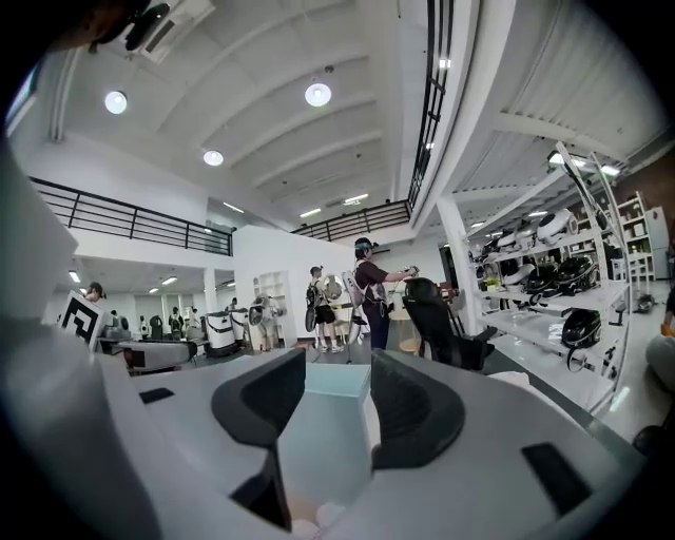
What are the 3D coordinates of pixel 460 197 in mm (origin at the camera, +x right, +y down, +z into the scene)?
(2443, -1491, 2582)

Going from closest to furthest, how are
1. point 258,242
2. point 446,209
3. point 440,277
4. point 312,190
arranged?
point 446,209, point 258,242, point 440,277, point 312,190

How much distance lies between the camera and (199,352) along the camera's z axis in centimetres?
307.0

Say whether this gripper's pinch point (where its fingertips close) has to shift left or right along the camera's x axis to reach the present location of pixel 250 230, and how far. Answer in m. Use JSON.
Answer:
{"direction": "left", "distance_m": 2.645}

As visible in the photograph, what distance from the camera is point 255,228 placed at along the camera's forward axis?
4.316 m

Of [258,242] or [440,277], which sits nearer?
[258,242]

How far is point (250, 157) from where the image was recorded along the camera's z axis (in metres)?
4.420

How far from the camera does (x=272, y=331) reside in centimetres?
350.2

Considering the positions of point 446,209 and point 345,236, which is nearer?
point 446,209

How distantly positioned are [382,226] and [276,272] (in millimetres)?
3555

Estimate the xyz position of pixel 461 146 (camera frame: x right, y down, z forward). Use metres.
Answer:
(1.356, -1.392, 1.225)

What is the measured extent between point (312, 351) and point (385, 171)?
739.3cm

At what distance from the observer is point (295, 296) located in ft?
12.751

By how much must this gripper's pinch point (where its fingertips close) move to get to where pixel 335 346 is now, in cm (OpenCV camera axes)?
(-4.6, 137.7, 279.0)

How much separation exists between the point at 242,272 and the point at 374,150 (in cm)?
633.9

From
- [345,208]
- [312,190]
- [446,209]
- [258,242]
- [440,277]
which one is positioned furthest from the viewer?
[345,208]

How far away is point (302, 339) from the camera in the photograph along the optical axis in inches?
150.08

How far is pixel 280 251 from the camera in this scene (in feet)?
13.223

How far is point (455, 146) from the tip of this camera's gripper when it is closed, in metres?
2.388

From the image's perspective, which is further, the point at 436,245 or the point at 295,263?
the point at 436,245

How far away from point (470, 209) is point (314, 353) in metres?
5.143

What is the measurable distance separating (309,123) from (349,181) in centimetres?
332.8

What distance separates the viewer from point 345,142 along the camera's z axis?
4670mm

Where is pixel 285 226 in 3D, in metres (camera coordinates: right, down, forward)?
(-2.734, -2.342, 7.788)

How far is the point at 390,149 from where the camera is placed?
452.0 cm

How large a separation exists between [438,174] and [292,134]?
455.9cm

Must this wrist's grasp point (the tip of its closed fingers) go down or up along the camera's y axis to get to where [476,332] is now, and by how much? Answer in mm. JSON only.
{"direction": "down", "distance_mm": 910}
